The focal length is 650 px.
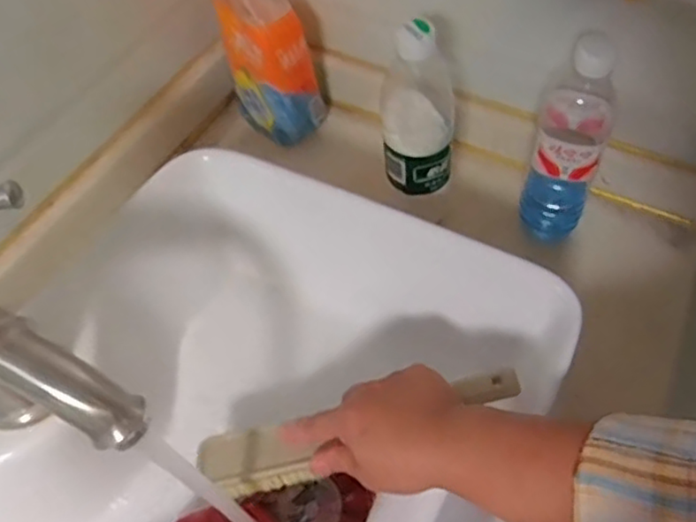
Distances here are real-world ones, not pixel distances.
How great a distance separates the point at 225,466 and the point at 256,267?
0.635 ft

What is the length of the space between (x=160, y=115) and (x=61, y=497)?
362mm

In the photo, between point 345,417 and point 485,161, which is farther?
point 485,161

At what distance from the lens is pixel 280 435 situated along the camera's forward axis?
465 mm

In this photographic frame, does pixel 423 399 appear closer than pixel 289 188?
Yes

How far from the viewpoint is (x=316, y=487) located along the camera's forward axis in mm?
473

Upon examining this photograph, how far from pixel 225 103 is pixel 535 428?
0.507 meters

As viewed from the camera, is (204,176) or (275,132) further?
(275,132)

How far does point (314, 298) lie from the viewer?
581 millimetres

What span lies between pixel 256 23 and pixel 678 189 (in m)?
0.430

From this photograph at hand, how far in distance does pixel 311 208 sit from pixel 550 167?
0.206 metres

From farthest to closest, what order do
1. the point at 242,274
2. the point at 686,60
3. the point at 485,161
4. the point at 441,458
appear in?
the point at 485,161, the point at 242,274, the point at 686,60, the point at 441,458

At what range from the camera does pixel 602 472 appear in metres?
0.318

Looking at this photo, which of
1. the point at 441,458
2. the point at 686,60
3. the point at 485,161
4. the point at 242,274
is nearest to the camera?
the point at 441,458

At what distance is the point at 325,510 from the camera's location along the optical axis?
18.04 inches

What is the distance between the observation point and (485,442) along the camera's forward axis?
374 mm

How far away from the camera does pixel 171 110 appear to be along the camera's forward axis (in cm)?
69.1

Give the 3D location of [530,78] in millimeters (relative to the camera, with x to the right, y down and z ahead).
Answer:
(176, -177, 600)

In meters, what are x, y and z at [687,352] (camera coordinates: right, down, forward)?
(0.440, 0.120, 0.777)

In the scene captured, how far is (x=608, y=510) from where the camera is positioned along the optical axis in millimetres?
311

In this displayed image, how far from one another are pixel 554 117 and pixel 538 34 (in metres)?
0.074

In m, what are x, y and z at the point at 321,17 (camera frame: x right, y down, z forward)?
(-0.024, -0.251, 0.672)

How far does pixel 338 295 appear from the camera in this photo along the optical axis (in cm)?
57.1
